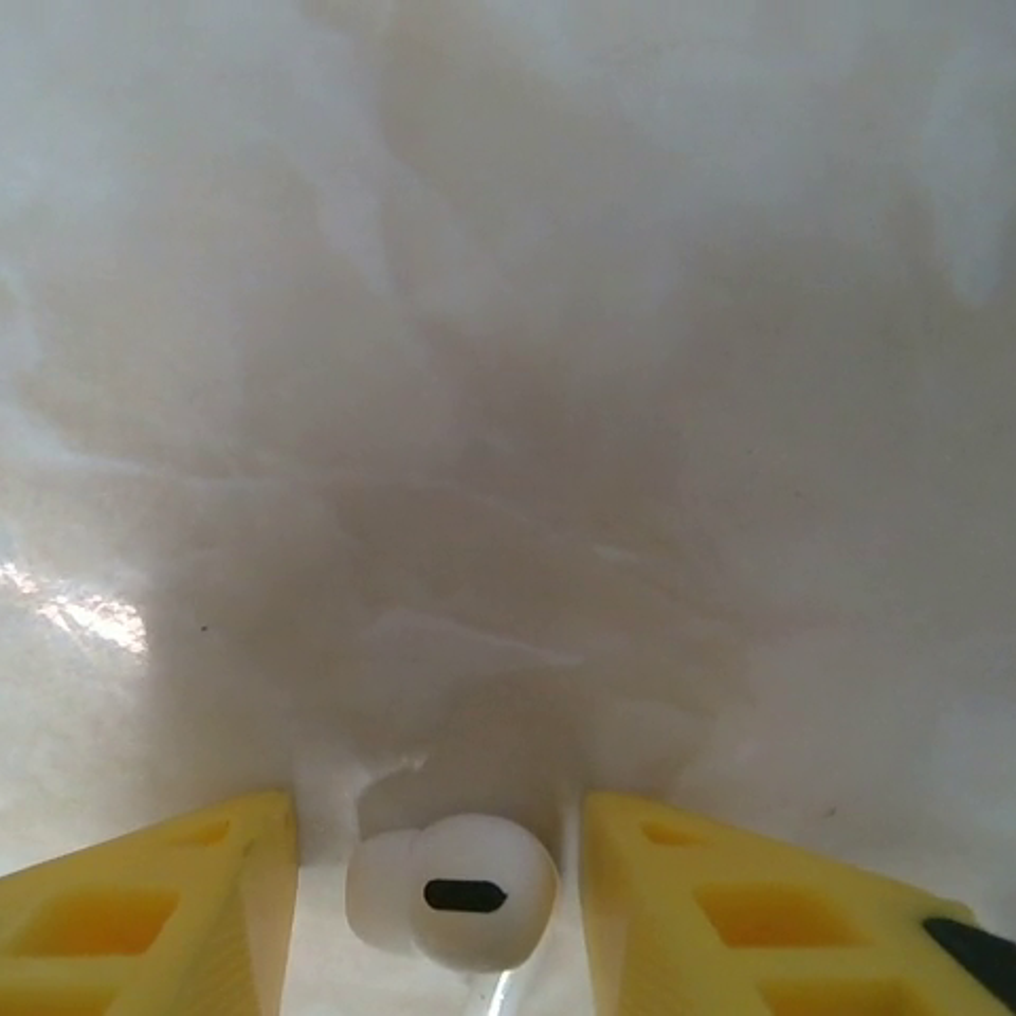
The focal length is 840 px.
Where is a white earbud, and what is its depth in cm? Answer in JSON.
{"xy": [462, 890], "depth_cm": 8.4}
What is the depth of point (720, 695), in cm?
8.7
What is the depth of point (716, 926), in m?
0.072
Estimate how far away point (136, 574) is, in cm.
8.3
